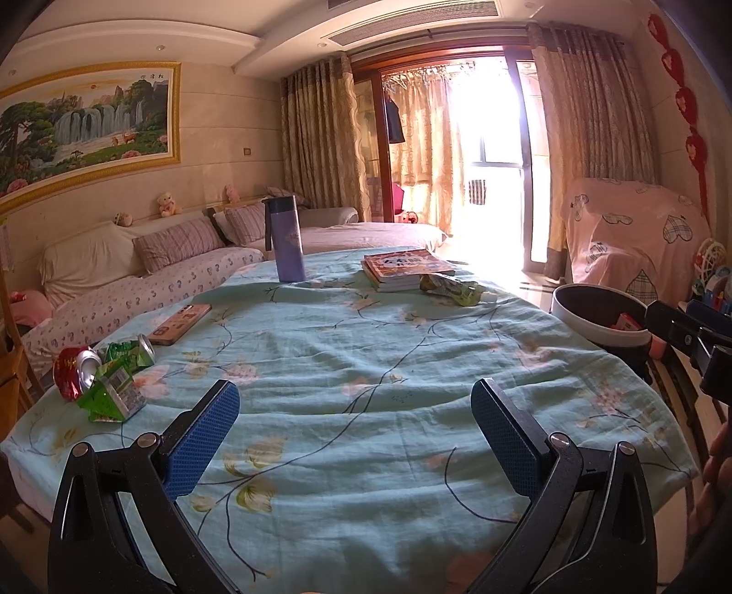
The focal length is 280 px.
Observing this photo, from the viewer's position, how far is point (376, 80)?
216.6cm

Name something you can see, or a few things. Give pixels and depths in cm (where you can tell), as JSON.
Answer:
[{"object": "green pouch", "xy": [453, 289], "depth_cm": 46.7}, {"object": "green carton", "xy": [115, 393]}, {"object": "sofa", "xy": [137, 274]}, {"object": "purple bottle", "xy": [286, 242], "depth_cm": 56.7}, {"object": "round bin", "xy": [567, 297], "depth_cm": 40.1}, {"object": "flat wooden-looking case", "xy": [181, 323], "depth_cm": 45.9}]

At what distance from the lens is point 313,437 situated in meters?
0.220

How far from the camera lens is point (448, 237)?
11.354 ft

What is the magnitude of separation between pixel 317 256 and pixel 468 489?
75.7 centimetres

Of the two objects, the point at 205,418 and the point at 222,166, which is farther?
the point at 222,166

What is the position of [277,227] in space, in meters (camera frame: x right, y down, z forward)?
(-0.152, -0.151, 0.553)

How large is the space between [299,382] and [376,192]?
2734mm

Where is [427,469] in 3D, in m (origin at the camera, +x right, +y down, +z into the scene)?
(0.056, 0.125, 0.177)

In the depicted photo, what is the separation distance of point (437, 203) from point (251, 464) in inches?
151.96

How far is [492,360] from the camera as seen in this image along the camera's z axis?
291 mm

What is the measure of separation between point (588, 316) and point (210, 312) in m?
0.741

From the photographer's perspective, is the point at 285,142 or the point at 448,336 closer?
the point at 448,336

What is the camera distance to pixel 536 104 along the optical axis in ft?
4.925

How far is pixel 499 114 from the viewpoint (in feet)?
8.249

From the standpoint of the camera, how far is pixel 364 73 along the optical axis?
7.098 ft

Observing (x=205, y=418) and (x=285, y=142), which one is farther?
(x=285, y=142)

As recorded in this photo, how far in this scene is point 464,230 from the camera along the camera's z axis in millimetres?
3434
